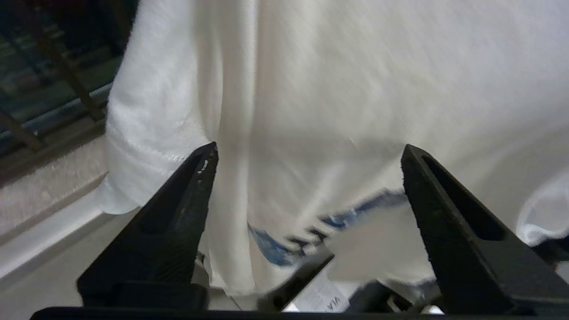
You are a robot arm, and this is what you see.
Identify whichever of point (72, 173) and point (93, 31) lies farther from the camera. Point (72, 173).
Compute the depth of point (53, 176) in camera coordinates. Give it in cm. Approx. 66 cm.
Taking 40 cm as the threshold, is point (59, 145) beyond it from the camera? Yes.
distance from camera to point (56, 78)? Give it in cm. Approx. 59 cm.
Let me check the distance from point (93, 31) to point (36, 108). Give it in cm. Approx. 21 cm.
I'm checking: point (86, 84) further than 100 cm from the camera? No.
i need the depth for point (36, 108)
Give it in cm. Approx. 61 cm.
Let me check the distance from point (86, 84) to point (72, 173). Give it in cm. Approx. 21 cm.
